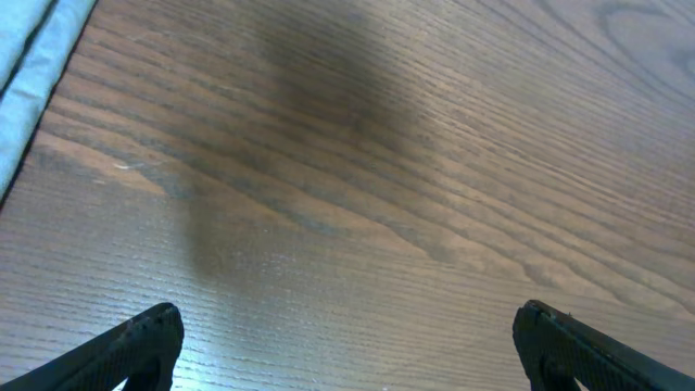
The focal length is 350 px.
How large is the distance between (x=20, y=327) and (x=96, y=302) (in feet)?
0.100

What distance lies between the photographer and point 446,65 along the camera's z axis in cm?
25.3

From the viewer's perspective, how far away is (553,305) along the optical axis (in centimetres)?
25.9

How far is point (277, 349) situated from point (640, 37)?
413 mm

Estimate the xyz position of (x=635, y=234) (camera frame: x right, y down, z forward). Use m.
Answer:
(0.242, 0.032, 0.296)

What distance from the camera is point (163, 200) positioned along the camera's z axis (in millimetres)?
186

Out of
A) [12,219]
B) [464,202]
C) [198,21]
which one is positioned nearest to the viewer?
[12,219]

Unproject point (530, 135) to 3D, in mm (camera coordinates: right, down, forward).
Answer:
(139, -47, 271)

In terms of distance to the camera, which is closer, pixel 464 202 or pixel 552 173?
pixel 464 202

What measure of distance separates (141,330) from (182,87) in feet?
0.510

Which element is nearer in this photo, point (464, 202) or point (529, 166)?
point (464, 202)

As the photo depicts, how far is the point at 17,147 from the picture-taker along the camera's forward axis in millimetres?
163

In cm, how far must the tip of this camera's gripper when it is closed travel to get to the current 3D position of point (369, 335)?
12.8

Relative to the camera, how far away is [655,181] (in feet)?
1.024

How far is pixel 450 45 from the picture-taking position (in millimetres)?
256

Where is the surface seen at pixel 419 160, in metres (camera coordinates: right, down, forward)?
(0.046, -0.024, 0.237)

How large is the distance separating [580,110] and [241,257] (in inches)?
11.41

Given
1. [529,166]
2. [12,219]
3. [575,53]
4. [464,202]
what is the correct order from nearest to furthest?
[12,219]
[464,202]
[529,166]
[575,53]

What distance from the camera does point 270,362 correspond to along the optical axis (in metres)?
0.194

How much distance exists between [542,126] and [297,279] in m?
0.221

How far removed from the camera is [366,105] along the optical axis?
22.9 cm

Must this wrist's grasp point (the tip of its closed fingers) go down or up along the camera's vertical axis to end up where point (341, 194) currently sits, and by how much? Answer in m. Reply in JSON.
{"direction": "up", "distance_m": 0.035}

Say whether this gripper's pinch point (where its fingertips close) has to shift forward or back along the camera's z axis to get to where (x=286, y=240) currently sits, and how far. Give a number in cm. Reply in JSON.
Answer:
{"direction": "forward", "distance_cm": 10.8}

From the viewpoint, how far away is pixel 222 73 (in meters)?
0.203

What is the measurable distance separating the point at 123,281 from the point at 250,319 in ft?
0.218

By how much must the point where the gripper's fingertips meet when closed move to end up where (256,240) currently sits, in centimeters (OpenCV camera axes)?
(-5.2, -0.9, 10.3)
